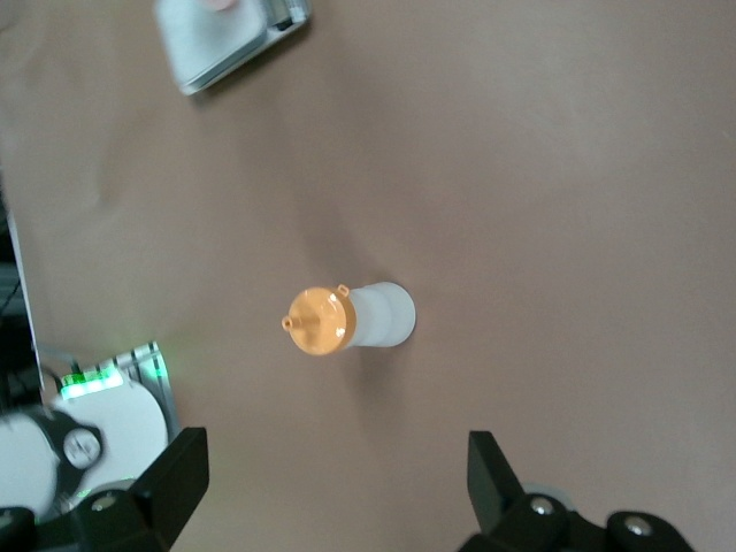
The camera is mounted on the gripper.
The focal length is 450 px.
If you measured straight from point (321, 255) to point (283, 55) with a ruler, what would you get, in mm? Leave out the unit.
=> 262
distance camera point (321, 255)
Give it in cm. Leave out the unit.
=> 52.9
